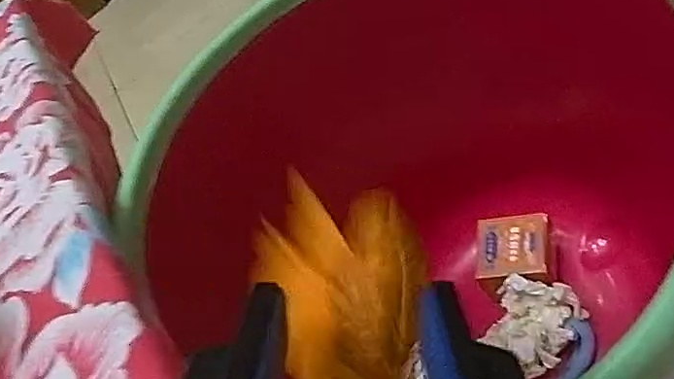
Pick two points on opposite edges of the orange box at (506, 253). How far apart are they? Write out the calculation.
True size ≈ 5.0 cm
Endpoints: (476, 256), (551, 250)
Apparent size = √((551 - 476)² + (256 - 250)²) = 75 px
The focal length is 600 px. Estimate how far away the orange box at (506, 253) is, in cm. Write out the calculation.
Depth = focal length · true size / apparent size = 600 · 5.0 / 75 = 40.0 cm
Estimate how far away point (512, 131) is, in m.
0.355
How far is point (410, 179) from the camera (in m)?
0.382
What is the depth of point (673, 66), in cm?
19.9
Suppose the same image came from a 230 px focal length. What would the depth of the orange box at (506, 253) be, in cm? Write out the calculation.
Depth = focal length · true size / apparent size = 230 · 5.0 / 75 = 15.3 cm
